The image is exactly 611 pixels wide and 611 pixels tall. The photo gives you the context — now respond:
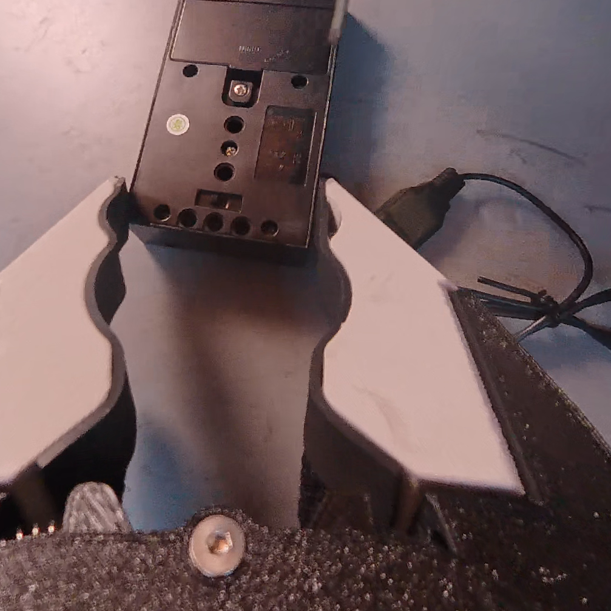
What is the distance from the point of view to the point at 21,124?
16.4 centimetres

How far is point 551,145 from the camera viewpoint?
6.79 inches

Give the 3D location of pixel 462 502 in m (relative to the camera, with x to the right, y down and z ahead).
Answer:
(0.018, 0.023, 0.068)

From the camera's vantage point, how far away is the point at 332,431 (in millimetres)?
76

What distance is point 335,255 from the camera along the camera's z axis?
10.6 centimetres

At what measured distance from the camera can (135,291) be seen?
158 millimetres

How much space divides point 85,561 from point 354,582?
0.028m

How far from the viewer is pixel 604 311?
0.165 m

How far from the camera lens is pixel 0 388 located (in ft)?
0.230

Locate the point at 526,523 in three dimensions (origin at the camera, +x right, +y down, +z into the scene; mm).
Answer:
(25, 25, 68)

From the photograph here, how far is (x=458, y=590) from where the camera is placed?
57 mm

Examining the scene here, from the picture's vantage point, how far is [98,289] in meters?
0.092

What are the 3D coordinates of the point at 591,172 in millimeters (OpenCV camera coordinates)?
(91, -46, 172)
